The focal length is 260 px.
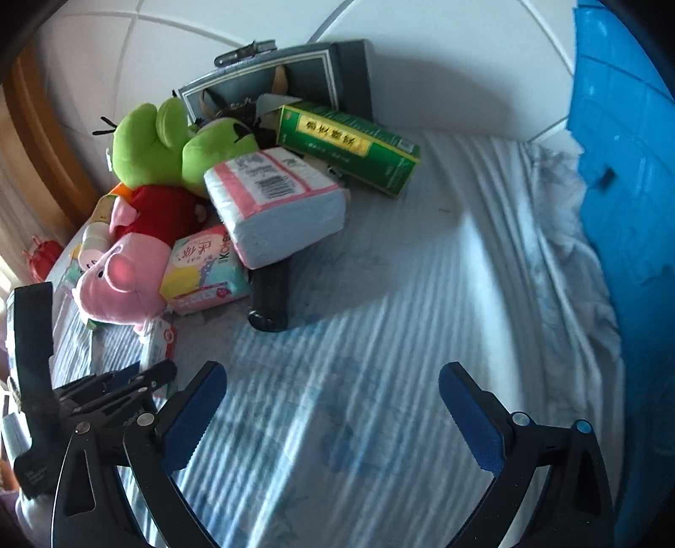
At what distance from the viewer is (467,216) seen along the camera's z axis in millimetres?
222

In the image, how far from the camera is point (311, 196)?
0.170 meters

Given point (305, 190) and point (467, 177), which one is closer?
point (305, 190)

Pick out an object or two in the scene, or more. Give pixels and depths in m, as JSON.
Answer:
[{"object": "striped cloth", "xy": [380, 337], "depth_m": 0.184}]

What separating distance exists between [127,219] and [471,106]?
0.533 meters

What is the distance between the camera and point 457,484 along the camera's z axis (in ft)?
0.370

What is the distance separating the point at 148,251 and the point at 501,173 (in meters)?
0.414

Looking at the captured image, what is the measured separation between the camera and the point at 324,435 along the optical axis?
150mm

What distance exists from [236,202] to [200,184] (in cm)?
13.1

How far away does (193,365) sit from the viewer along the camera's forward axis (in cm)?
19.3

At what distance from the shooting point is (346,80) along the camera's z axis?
23.3 centimetres

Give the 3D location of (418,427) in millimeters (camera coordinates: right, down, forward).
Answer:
(55, 89, 142)

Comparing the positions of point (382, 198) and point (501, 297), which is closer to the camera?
point (501, 297)

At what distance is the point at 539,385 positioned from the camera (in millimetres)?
127

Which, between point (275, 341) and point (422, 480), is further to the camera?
point (275, 341)

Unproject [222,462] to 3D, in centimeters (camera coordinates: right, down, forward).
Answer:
(-7.9, 12.6, 14.4)

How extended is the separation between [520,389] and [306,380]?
0.486 ft

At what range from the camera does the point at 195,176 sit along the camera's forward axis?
9.36 inches
